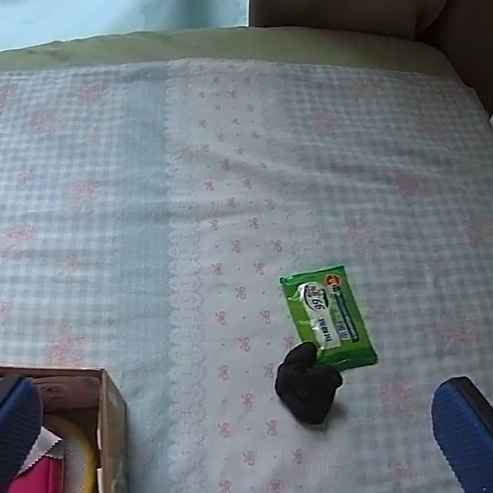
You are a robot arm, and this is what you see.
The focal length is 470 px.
length estimate for the green wipes packet (centimetres): 11.8
viewer distance to the green wipes packet (centimetres): 49.9
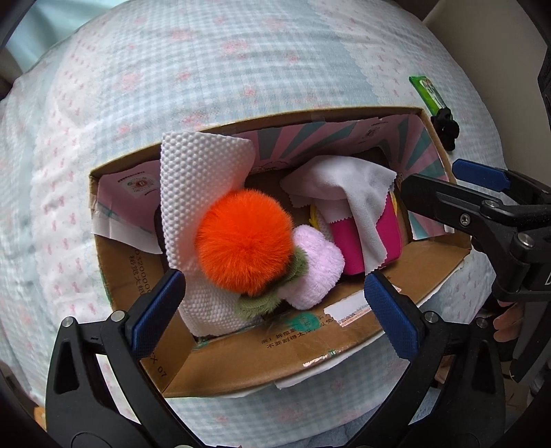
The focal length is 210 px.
viewer distance to the fluffy orange pompom (centimetres): 13.0
